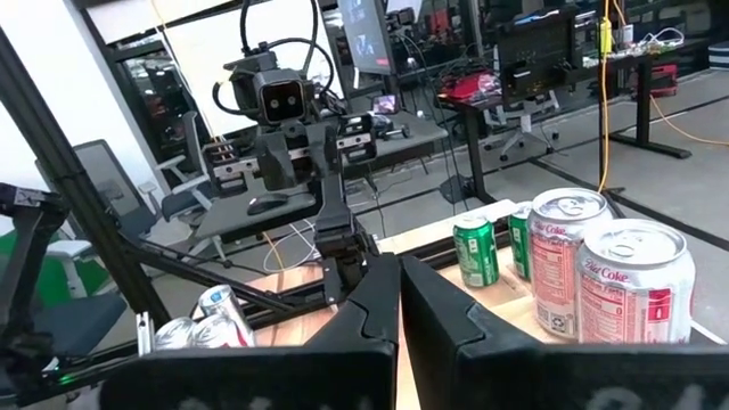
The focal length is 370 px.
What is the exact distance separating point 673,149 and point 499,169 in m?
1.228

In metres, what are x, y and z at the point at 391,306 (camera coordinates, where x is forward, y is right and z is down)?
(0.071, 0.004, 0.020)

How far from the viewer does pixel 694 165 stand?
247.9 centimetres

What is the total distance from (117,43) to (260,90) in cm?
359.8

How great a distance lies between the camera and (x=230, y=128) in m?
3.089

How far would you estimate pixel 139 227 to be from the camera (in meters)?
2.765

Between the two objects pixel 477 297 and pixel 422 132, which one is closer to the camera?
pixel 477 297

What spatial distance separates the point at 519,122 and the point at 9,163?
4082 millimetres

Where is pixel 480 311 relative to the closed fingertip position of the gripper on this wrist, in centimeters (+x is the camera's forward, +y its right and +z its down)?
(-3.9, 1.0, 0.2)

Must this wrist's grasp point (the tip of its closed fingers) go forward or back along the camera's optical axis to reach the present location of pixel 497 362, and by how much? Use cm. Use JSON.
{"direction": "back", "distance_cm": 6.4}

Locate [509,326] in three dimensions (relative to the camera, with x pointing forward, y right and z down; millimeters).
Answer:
(65, 24, 22)

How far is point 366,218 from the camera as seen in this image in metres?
2.947

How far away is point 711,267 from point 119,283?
2.217 metres

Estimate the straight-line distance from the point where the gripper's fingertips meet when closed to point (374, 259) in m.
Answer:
0.622

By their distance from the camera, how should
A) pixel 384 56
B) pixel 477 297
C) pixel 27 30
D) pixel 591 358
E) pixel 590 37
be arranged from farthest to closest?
pixel 27 30 → pixel 590 37 → pixel 384 56 → pixel 477 297 → pixel 591 358

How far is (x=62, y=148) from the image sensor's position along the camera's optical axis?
0.525 m

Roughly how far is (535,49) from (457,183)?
3.761ft

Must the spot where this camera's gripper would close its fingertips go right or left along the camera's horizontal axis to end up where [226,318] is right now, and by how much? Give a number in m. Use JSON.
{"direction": "left", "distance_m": 0.231}

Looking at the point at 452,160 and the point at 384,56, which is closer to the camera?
the point at 384,56

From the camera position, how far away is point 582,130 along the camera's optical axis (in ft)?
11.531

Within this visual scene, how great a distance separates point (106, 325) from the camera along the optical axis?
60.09 inches

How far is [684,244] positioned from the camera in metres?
0.222

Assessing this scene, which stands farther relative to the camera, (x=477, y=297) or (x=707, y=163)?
(x=707, y=163)

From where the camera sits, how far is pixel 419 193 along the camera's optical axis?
10.275ft

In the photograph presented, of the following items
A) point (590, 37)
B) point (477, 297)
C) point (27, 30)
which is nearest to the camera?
point (477, 297)

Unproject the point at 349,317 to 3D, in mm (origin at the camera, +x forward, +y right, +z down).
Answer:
(67, -4, 20)

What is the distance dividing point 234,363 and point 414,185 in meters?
3.311
